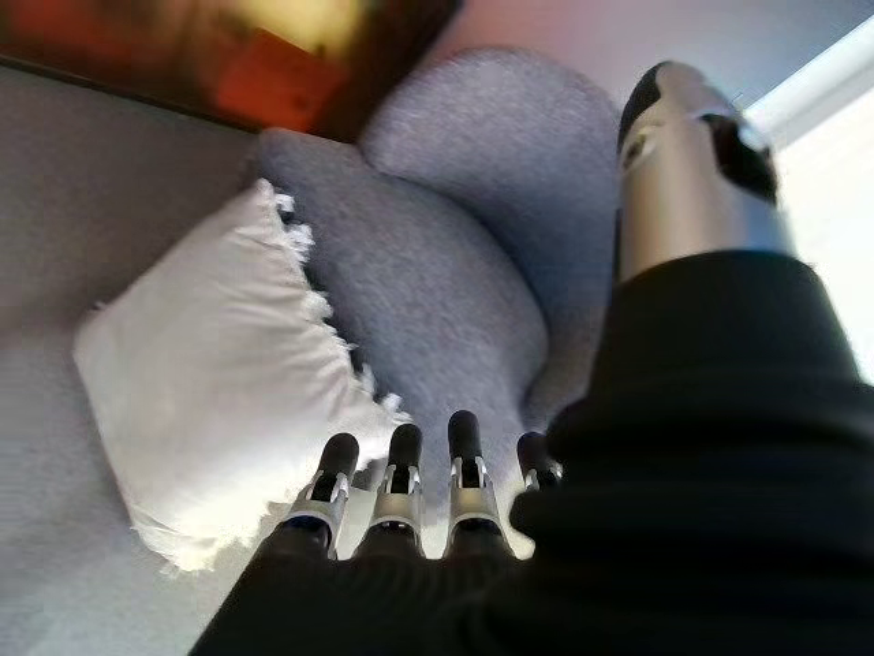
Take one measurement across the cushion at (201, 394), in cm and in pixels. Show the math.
Real size ≈ 32.2 cm
Edges: (106, 451), (327, 320)
Size in pixels = √((327 - 106)² + (451 - 320)²) = 257 px
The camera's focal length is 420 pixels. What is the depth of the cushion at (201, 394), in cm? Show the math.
Depth = focal length × real size / size in pixels = 420 × 32.2 / 257 = 52.6 cm
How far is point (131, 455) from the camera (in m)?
0.519
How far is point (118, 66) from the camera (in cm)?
86.4
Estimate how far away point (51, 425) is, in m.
0.545
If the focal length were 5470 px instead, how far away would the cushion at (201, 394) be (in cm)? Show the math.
Depth = focal length × real size / size in pixels = 5470 × 32.2 / 257 = 685.3 cm
